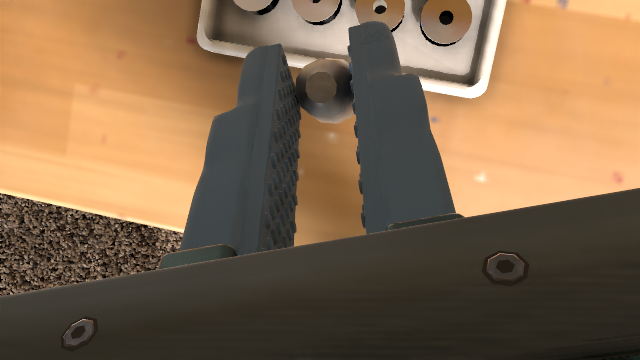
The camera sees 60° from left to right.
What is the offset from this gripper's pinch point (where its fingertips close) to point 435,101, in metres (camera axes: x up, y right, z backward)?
(0.005, 0.051, -0.101)

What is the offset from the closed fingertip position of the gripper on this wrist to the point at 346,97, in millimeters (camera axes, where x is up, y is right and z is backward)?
(-9, 6, 8)

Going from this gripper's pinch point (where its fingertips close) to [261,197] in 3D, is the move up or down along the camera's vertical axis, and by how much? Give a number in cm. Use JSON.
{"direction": "down", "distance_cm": 3.4}

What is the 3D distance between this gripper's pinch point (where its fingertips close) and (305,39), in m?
0.107

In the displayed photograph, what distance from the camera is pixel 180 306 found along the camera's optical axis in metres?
0.067

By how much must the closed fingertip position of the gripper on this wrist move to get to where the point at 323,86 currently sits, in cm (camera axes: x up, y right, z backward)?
(-0.7, 0.0, 1.1)

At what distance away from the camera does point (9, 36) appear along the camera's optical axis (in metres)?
0.276

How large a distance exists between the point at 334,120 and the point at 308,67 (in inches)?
0.73

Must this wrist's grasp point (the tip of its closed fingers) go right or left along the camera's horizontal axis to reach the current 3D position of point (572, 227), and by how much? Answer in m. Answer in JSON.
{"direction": "right", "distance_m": 0.027}

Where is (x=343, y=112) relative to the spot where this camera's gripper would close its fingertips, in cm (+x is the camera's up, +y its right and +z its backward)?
(-1.3, 0.5, 0.3)

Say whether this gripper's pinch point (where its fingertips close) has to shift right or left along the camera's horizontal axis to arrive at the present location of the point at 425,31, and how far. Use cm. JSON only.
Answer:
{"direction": "right", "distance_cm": 4.3}

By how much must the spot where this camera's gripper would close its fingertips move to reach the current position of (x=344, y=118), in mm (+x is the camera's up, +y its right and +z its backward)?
(-13, 6, -9)

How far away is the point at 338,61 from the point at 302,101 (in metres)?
0.015

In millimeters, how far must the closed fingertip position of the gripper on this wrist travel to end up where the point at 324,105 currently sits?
15

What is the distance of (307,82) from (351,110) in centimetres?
2.0

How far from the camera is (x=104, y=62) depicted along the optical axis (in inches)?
10.65

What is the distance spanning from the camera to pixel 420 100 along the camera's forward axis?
0.357ft

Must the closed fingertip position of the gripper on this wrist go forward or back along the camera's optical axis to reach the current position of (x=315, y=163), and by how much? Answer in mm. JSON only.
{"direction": "forward", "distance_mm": 112}

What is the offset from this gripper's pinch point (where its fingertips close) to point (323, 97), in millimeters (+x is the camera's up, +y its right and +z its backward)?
(-10, 0, 11)

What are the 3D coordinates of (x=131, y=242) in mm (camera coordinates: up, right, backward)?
(-124, -373, -1099)
